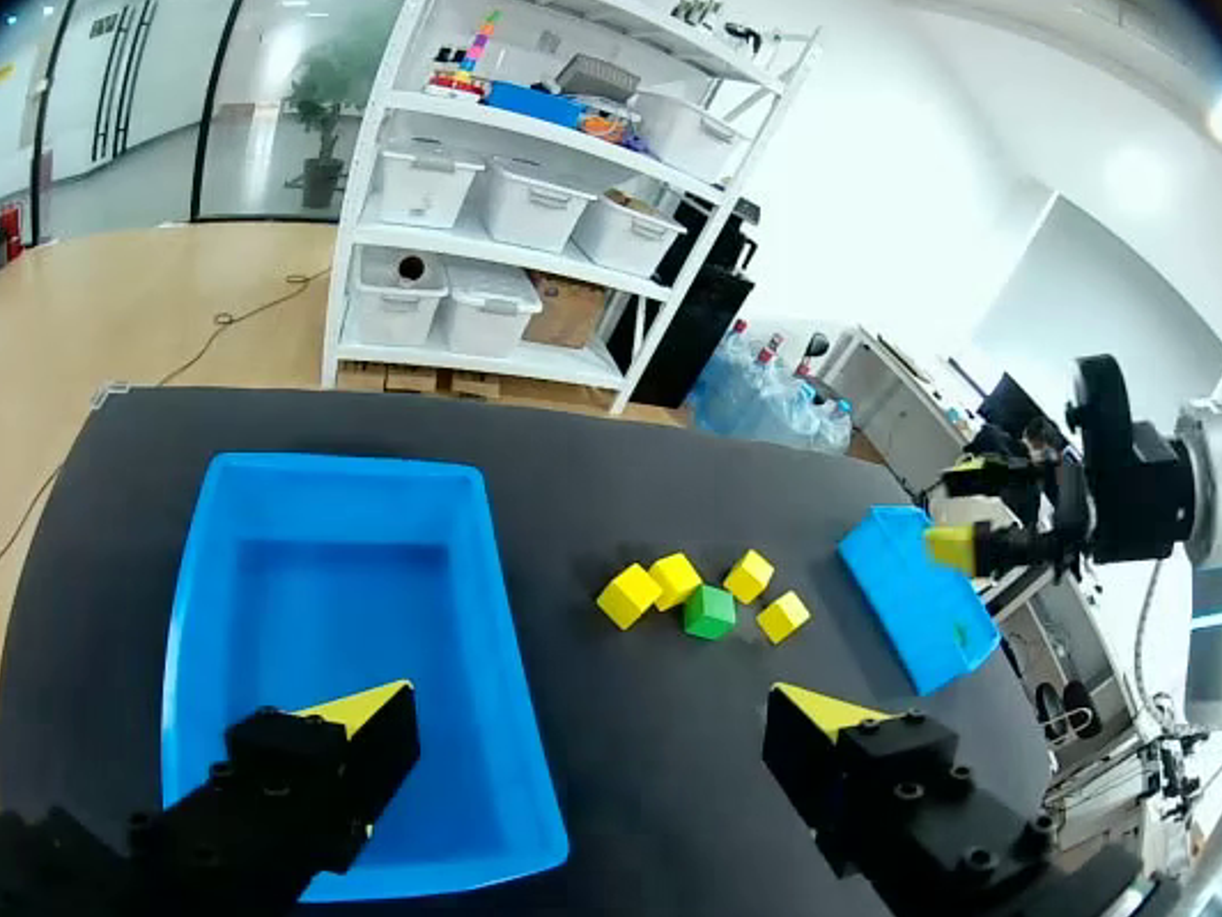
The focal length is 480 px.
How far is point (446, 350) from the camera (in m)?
1.48
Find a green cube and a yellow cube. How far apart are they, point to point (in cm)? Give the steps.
Green cube: pixel (708, 607), depth ≈ 35.4 cm
Yellow cube: pixel (630, 594), depth ≈ 33.1 cm
Gap in the image plane ≈ 6.4 cm
Depth gap = 35.4 - 33.1 = 2.3 cm
Total distance = sqrt(gap in the image plane^2 + depth gap^2) = sqrt(6.4^2 + 2.3^2) = 6.8 cm
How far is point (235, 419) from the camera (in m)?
0.31
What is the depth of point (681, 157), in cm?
116.1
